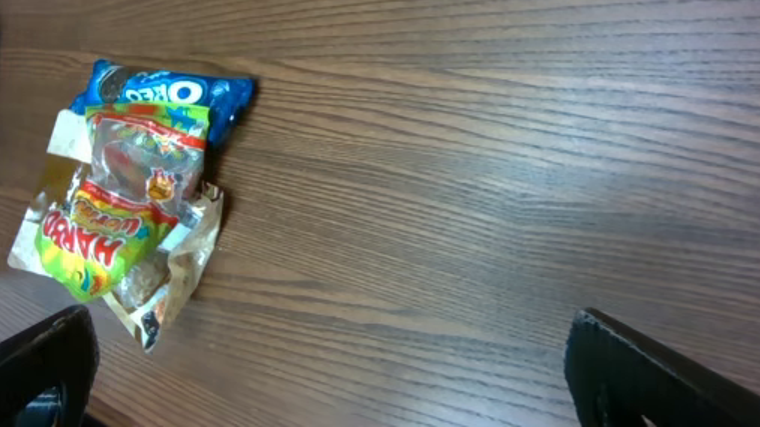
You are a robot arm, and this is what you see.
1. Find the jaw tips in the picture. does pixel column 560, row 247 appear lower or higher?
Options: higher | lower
higher
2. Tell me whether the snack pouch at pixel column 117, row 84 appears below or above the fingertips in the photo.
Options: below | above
above
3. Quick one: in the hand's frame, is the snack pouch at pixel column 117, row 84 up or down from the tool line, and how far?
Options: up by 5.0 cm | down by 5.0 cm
down by 5.0 cm
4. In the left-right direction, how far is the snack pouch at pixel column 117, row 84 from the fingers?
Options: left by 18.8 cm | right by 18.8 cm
left by 18.8 cm
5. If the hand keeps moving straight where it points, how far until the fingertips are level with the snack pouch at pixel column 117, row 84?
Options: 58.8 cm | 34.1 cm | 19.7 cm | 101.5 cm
34.1 cm
